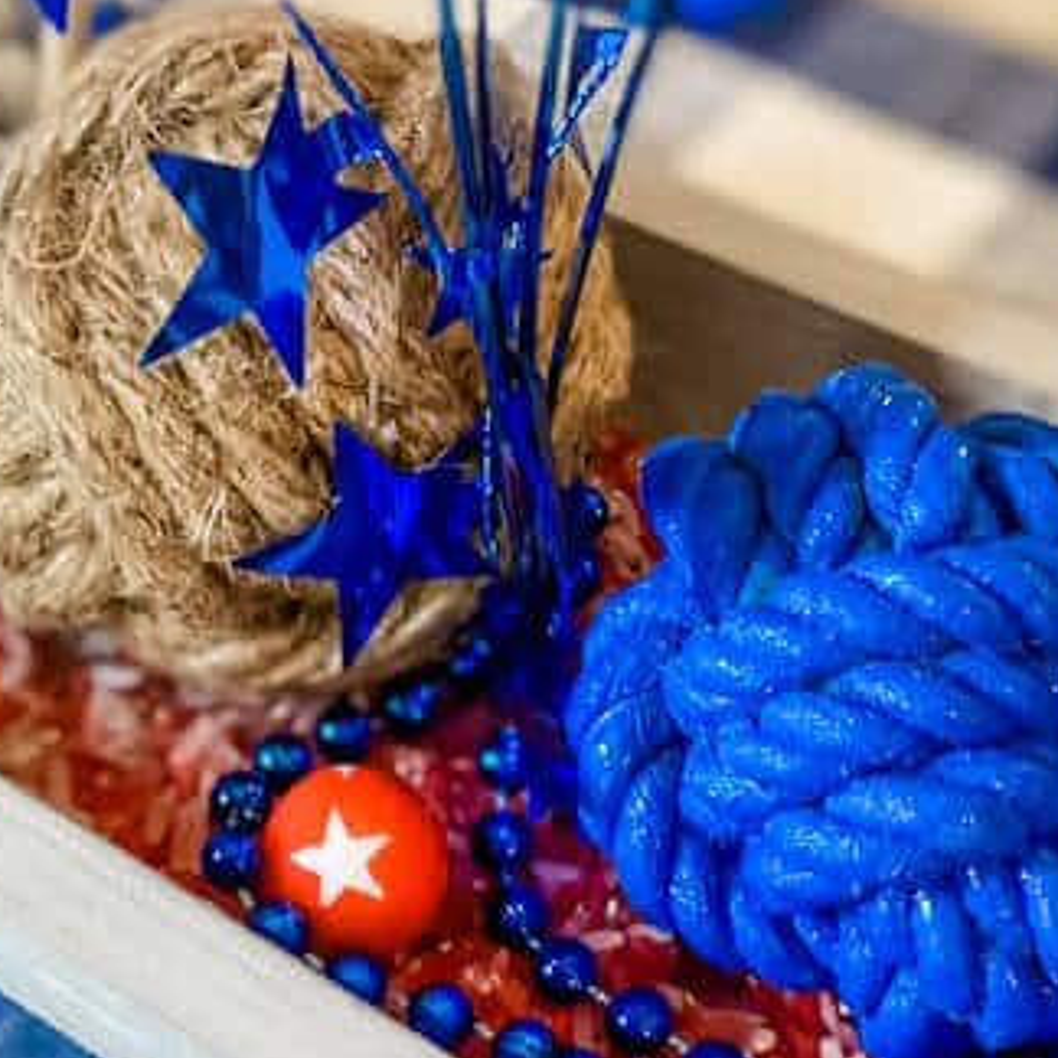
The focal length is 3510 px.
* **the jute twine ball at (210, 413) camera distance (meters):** 0.432
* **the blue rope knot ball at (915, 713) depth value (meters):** 0.405
